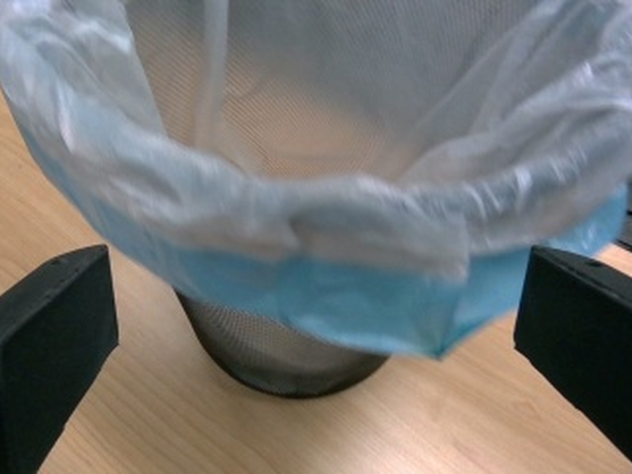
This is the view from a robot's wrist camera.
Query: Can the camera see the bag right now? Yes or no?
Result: yes
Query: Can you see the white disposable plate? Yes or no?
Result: no
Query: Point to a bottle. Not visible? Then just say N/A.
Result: N/A
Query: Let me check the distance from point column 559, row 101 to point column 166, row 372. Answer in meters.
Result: 0.315
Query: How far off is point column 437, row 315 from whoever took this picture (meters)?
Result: 0.118
